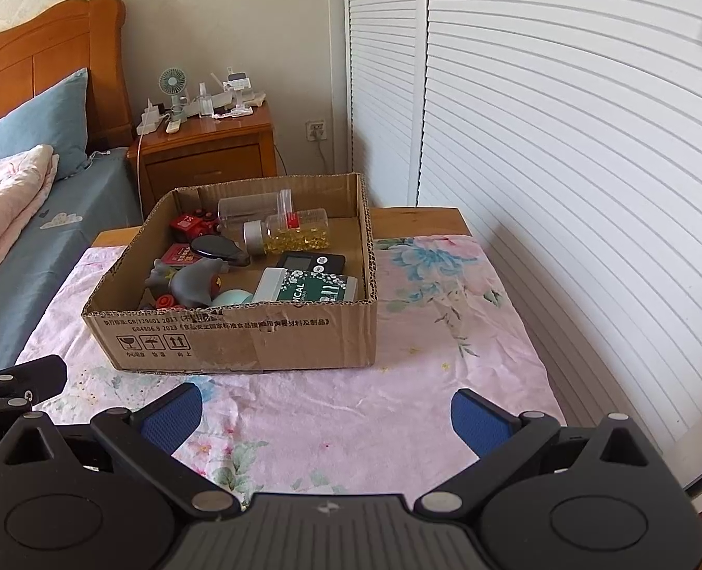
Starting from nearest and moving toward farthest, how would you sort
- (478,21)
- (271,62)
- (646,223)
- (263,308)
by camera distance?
1. (263,308)
2. (646,223)
3. (478,21)
4. (271,62)

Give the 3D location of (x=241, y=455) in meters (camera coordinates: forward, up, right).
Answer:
(0.264, -0.128, -0.081)

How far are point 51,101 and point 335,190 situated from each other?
114.7 cm

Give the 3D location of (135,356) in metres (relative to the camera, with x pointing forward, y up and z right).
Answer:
(0.305, -0.063, -0.192)

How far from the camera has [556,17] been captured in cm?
33.3

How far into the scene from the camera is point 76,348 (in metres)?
0.343

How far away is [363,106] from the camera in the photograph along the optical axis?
129.0 cm

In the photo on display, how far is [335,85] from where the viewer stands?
1.434 metres

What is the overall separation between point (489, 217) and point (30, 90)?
1.551m

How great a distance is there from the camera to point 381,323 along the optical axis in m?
0.371

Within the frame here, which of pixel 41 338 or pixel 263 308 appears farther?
pixel 41 338

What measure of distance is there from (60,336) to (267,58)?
4.387 feet

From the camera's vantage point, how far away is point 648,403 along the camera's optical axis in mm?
319

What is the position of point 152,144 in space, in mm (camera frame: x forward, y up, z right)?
(1038, 443, -607)

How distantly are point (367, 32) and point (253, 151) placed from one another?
0.543m

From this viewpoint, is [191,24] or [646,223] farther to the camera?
[191,24]

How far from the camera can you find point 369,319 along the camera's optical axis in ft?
0.937

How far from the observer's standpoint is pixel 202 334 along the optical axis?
28.9cm

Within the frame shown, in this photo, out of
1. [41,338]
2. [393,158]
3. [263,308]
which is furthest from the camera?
[393,158]

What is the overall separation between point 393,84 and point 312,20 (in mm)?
617

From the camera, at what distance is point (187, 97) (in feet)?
3.928

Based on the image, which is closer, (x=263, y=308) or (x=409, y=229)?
(x=263, y=308)

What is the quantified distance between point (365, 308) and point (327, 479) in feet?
0.417
